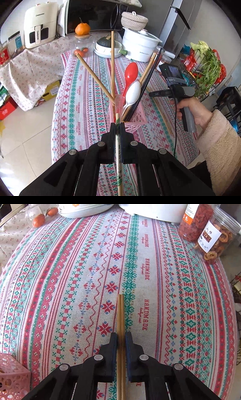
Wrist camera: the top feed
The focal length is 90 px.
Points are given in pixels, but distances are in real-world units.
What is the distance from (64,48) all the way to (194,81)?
90.7cm

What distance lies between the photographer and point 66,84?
1.068 ft

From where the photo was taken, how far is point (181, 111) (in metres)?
0.23

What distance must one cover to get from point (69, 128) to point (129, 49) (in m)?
0.51

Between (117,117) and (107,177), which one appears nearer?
(117,117)

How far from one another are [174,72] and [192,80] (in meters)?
0.40

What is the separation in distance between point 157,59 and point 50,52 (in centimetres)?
61.9

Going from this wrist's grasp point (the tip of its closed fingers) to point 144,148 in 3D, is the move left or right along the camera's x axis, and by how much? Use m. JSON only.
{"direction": "right", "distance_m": 0.024}

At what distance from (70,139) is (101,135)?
89 millimetres

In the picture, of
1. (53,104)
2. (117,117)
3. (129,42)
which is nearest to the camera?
(117,117)

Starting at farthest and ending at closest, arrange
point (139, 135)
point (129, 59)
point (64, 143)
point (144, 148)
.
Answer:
point (129, 59) → point (139, 135) → point (64, 143) → point (144, 148)

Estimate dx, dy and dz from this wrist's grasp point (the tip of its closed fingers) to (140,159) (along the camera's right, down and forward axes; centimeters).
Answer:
(1.8, 1.0, -7.0)

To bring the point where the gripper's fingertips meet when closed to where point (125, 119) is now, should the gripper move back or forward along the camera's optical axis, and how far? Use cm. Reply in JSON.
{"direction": "forward", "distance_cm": 10.6}

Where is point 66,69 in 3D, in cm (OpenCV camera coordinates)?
(-24.6, -15.5, 37.8)

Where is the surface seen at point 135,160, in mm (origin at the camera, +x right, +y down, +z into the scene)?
(15, 49, 66)

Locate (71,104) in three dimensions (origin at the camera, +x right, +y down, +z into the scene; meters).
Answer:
(-0.158, 0.009, 0.285)

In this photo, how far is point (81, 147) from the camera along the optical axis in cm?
21.7

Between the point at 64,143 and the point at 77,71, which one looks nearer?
the point at 64,143

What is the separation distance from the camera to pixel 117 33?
65.1cm

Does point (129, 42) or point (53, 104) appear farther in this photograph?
point (53, 104)

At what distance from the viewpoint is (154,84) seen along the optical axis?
1.474ft

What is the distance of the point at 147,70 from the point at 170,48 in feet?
2.85

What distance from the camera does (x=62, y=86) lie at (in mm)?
318

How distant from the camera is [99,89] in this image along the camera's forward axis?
351mm

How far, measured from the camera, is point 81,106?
0.29 meters

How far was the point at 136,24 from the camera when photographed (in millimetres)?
398

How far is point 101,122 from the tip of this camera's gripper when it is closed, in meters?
0.16
